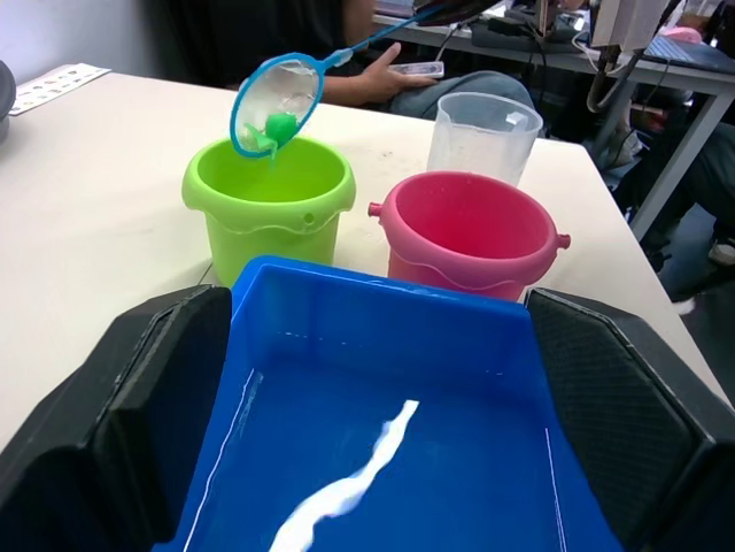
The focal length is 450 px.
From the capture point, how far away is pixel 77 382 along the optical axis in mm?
57

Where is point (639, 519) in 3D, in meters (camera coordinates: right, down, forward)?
(0.039, 0.034, 0.063)

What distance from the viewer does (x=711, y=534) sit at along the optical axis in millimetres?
56

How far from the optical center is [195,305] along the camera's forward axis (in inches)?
2.96

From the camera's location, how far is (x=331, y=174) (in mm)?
324

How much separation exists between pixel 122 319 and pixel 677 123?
4.985 feet

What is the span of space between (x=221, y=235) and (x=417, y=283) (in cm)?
12.7

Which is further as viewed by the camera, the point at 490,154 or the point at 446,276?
the point at 490,154

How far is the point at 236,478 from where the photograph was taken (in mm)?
219

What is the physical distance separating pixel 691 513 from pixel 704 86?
1208 millimetres

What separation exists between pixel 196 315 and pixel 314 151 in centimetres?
27.1

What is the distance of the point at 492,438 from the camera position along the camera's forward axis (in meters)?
0.25

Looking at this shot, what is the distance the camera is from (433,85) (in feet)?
2.85

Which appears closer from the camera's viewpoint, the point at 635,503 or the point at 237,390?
the point at 635,503

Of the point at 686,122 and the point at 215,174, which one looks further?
the point at 686,122

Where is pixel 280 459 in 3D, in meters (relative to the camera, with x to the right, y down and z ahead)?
(-0.043, 0.093, 0.230)

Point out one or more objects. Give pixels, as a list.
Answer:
- clear cup (484,133)

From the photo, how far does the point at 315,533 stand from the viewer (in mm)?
205
